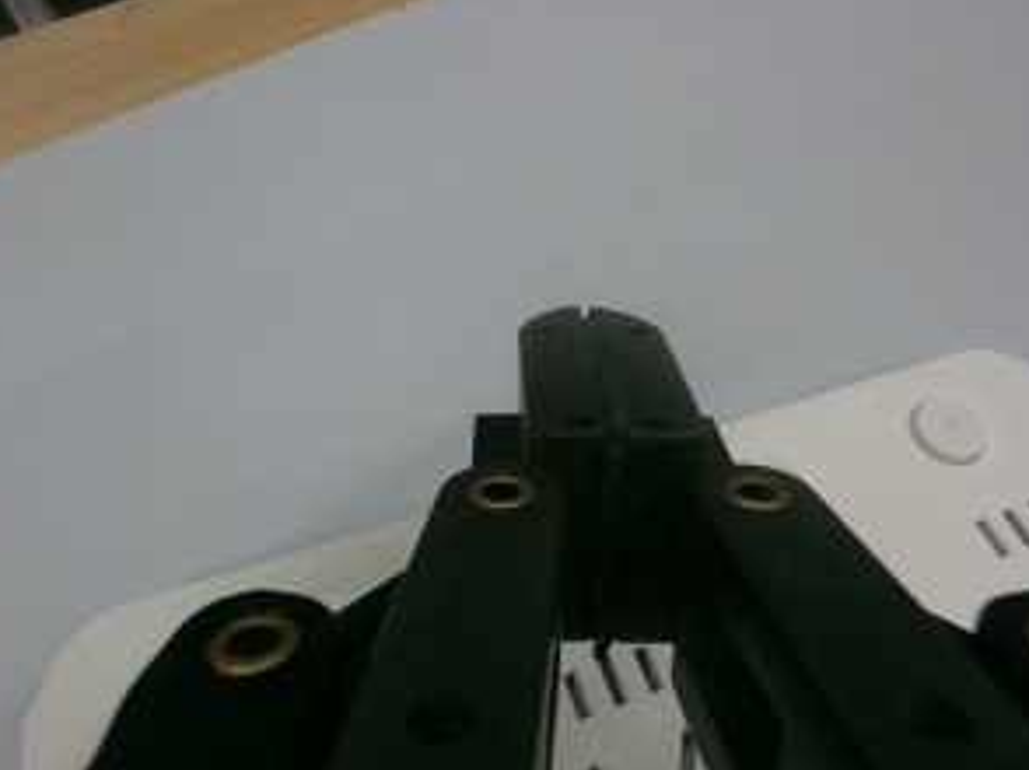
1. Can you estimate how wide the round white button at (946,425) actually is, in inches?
0.6 in
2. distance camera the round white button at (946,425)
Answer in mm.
154 mm
